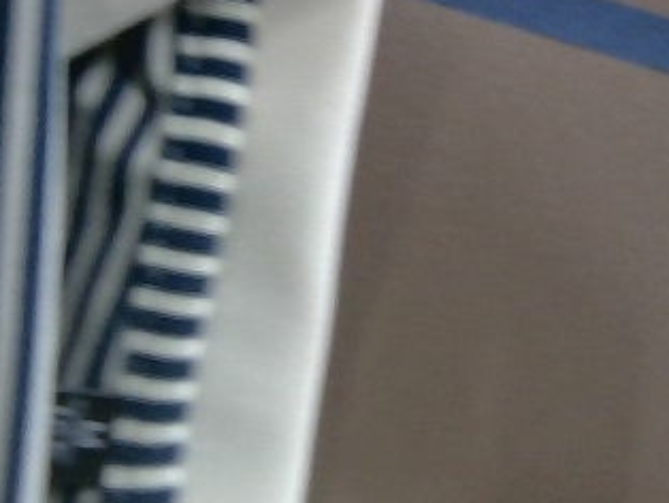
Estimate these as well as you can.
Prompt: Is it the case that the surface at (537, 295) lies farther from the camera than the surface at (180, 154)? Answer yes or no.
Response: yes

Prompt: What distance separates the surface at (252, 478) from the surface at (667, 111) in cm?
Response: 9.9

Prompt: What's the distance between the surface at (243, 120) and the surface at (537, 295) in cm?
Response: 6.2

Prompt: which one closer to camera, the surface at (243, 120) or the surface at (667, 111)?
Response: surface at (243, 120)

Prompt: Quick one: depth of the surface at (318, 92) in cm?
Response: 15.4

